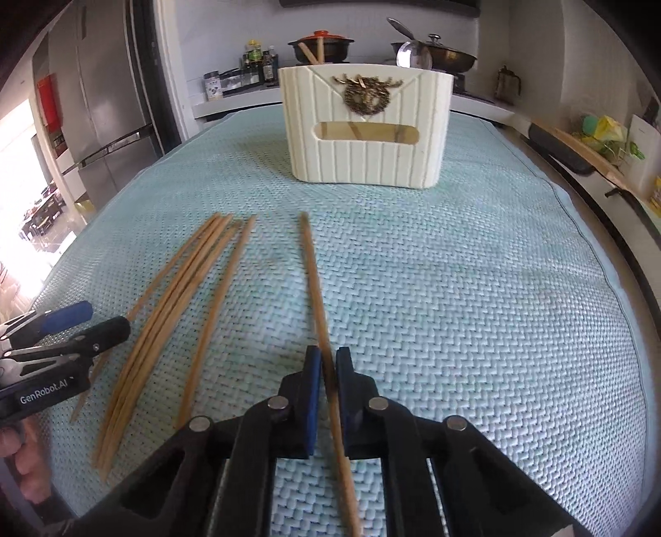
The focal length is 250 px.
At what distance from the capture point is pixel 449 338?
132 mm

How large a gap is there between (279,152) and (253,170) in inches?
2.35

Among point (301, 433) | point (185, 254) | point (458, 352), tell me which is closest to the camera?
point (301, 433)

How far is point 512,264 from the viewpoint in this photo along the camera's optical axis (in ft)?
0.546

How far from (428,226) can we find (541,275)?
0.111 m

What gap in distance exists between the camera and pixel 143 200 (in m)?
0.287

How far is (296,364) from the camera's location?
128mm

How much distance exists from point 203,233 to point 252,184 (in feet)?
0.300

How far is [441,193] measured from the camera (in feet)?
0.760

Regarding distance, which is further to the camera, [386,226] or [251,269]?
[386,226]

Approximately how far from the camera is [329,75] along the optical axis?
158mm

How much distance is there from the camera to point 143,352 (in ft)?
0.428

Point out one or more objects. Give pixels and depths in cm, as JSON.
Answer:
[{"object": "sixth chopstick", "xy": [315, 284], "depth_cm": 15.9}]

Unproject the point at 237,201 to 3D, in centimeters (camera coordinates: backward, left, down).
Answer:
(-24.1, 9.2, -8.7)

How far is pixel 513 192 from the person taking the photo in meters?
0.241

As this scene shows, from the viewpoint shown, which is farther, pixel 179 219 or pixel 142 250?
pixel 179 219

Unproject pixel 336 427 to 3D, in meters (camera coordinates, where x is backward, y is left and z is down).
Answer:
(-0.106, -0.005, 0.066)

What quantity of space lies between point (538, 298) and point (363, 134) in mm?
202
